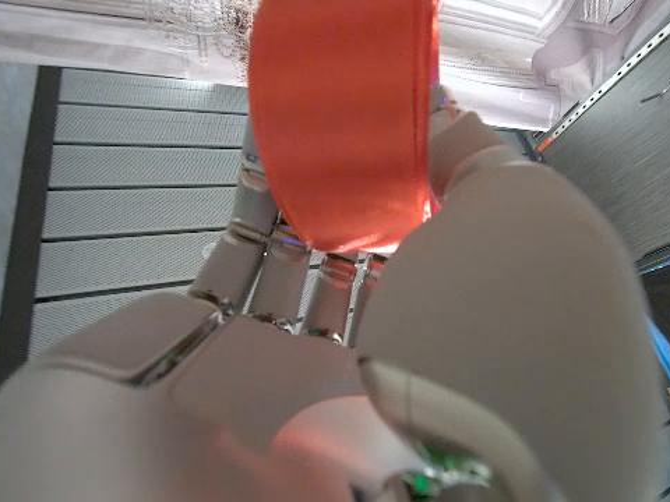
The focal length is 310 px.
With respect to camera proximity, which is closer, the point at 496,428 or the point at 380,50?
the point at 496,428

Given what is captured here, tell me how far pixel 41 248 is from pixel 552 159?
2.61m

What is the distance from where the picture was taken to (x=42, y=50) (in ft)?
1.70

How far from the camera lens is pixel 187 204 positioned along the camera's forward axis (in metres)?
1.31

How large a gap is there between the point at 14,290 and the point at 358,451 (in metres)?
1.39

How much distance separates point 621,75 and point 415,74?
2.29 meters

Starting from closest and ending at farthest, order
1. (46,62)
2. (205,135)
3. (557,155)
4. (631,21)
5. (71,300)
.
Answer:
(46,62), (631,21), (71,300), (205,135), (557,155)

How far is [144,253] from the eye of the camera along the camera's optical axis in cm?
118.5

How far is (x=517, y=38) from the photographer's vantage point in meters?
0.66

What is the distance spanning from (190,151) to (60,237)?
55.2 centimetres

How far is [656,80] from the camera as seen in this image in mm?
1472

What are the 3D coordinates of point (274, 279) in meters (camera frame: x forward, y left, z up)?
(0.110, 0.021, -0.010)

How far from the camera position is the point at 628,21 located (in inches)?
26.54

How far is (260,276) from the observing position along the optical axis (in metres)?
0.11

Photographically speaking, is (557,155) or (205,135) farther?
(557,155)

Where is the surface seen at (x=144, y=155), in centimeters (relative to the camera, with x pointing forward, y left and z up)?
(132.6, 77.9, 36.1)

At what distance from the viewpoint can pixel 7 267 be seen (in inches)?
40.60

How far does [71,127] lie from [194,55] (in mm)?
1099

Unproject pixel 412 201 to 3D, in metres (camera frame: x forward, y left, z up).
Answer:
(0.083, -0.021, 0.012)

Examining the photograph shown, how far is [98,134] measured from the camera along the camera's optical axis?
1.32 meters

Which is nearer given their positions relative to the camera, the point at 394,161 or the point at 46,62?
the point at 394,161

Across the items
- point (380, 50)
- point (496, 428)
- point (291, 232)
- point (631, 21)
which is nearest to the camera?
point (496, 428)
